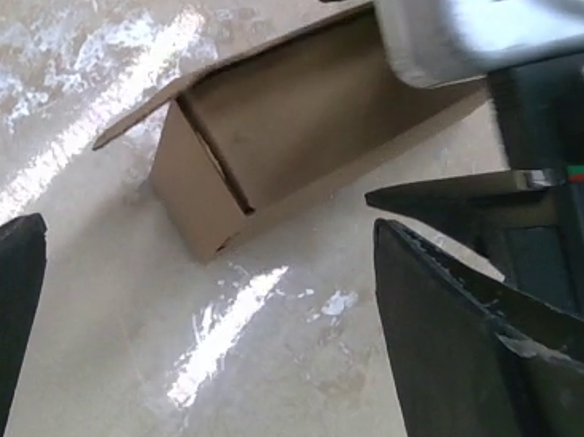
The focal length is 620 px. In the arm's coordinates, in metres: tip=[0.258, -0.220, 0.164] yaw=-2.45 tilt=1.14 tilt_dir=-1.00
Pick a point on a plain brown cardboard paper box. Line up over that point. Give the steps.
Plain brown cardboard paper box: pixel (274, 126)
Going straight down, the gripper lands at: (136, 266)
Error right in the picture ≈ 0.036 m
Error up in the picture ≈ 0.044 m
Picture right, in the arm's axes = (cos(yaw), sin(yaw)) = (cos(-2.45), sin(-2.45)) = (-0.770, -0.638)
Picture up, in the arm's axes = (-sin(yaw), cos(yaw)) = (0.638, -0.770)
Move = error right · picture right + error up · picture up = 0.036 · (-0.770, -0.638) + 0.044 · (0.638, -0.770) = (0.000, -0.057) m
New position = tip + move = (0.258, -0.220) + (0.000, -0.057) = (0.258, -0.277) m
Length of the move = √(0.000² + (-0.057)²) = 0.057 m
Lined up already (within 0.02 m)? 0.057 ≥ 0.02, so no
